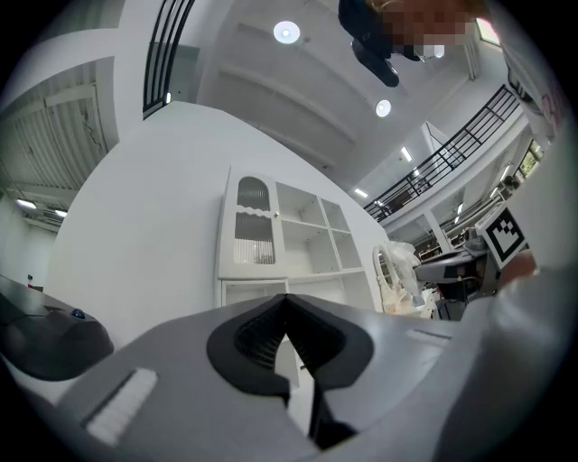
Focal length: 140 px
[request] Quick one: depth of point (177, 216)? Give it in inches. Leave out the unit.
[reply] 26.8
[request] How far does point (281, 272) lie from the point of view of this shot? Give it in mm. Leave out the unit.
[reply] 575
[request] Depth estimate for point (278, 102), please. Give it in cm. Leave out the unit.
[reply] 337.0
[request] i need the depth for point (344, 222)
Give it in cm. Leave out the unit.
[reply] 113.8
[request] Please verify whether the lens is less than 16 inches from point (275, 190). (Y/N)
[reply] N
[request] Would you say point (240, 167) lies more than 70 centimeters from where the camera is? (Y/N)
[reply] Y
